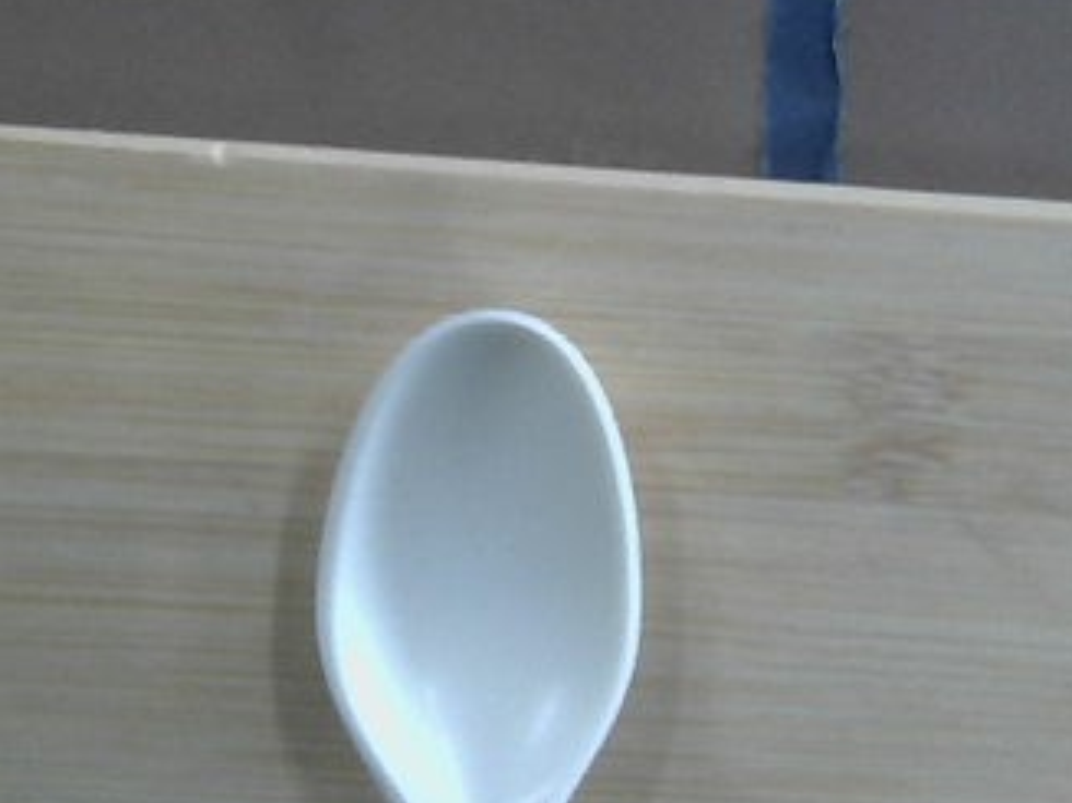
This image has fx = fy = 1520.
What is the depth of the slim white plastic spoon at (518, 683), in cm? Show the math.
Real span ≈ 3.1 cm
Opposite edges: (329, 683), (627, 683)
Apparent span = 627 - 329 = 298 px
Distance from the camera = focal length × real span / apparent span = 1520 × 3.1 / 298 = 15.8 cm
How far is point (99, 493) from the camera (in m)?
0.164
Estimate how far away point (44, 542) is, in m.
0.164
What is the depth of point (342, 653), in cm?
15.8
